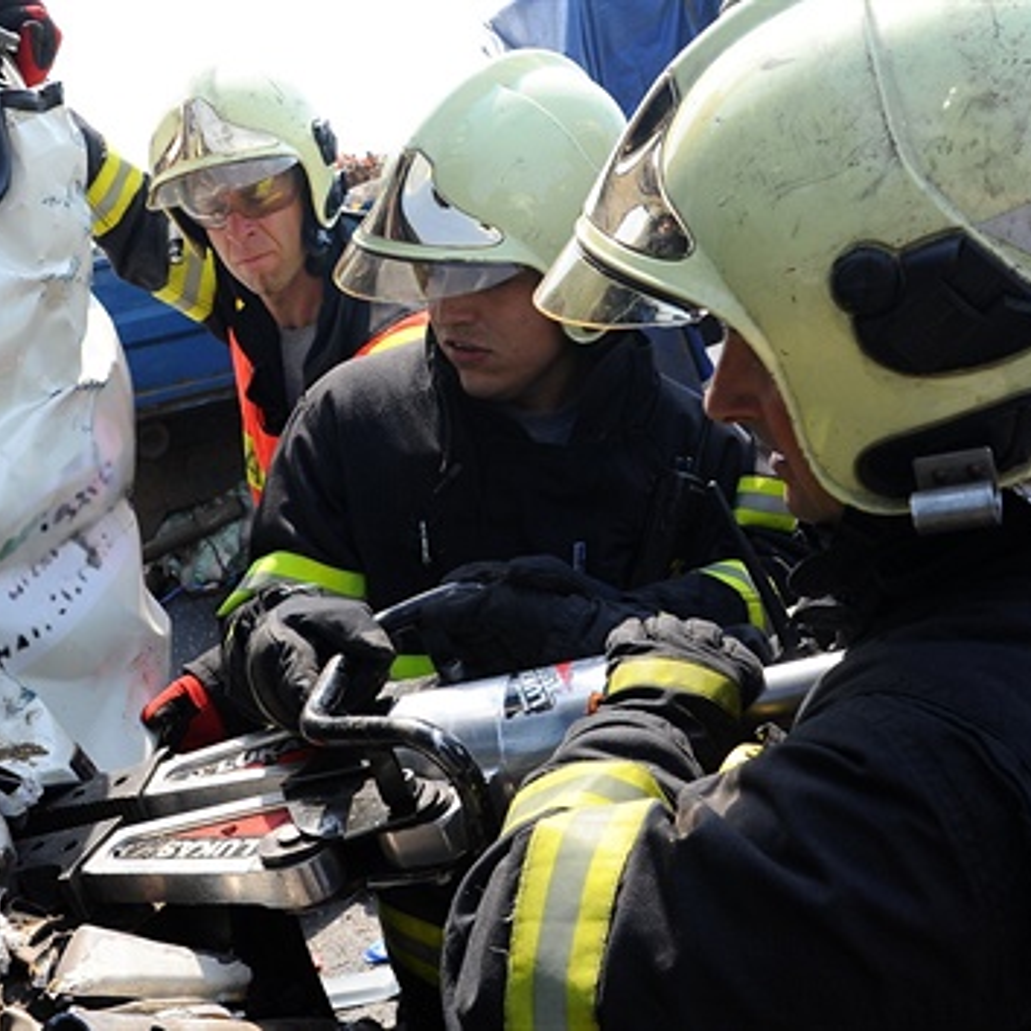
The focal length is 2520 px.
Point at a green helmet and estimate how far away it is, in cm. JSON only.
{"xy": [484, 182], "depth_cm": 247.3}
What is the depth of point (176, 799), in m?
2.11
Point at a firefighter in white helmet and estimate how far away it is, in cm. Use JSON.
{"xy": [240, 269], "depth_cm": 328.9}
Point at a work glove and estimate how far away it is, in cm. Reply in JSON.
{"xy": [519, 618], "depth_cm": 224.1}
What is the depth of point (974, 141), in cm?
167.8
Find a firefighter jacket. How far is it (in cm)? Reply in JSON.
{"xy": [514, 490], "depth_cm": 250.5}
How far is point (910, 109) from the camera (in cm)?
169.0
